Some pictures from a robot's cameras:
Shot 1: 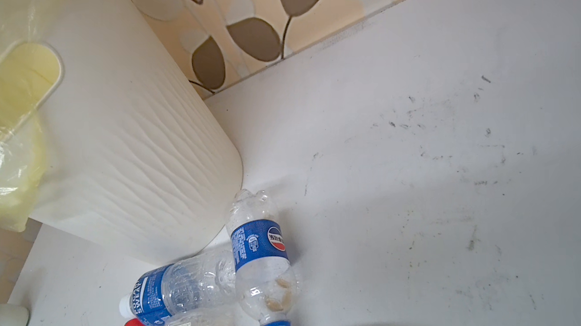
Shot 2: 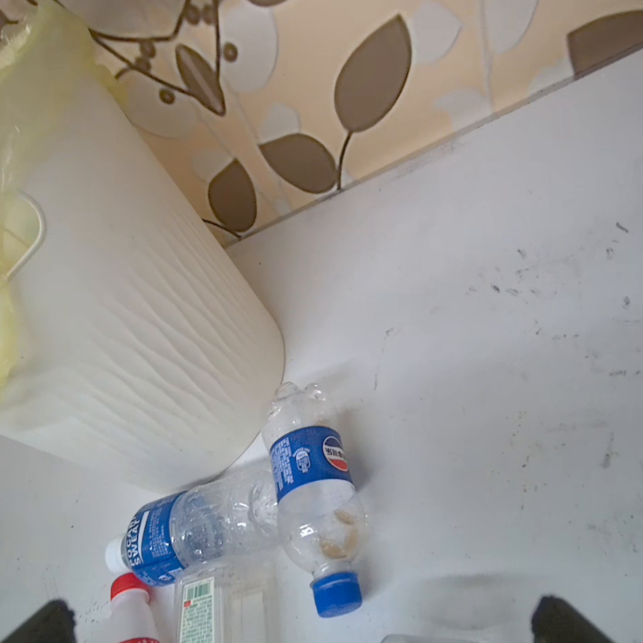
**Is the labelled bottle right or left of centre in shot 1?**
left

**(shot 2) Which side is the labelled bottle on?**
left

